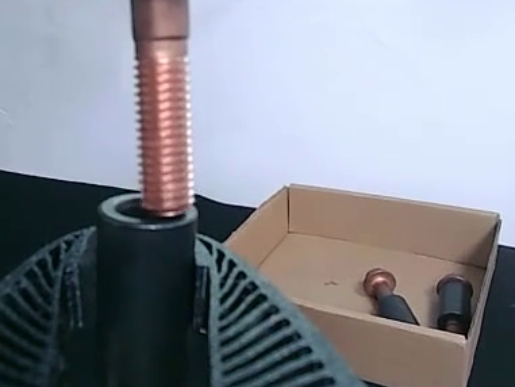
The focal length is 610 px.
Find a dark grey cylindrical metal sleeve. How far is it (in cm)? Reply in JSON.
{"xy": [145, 252], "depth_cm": 11.1}
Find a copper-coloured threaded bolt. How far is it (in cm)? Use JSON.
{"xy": [160, 2], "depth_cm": 10.1}
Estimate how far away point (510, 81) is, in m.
0.41
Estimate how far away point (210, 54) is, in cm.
51.7
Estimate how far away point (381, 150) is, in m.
0.47
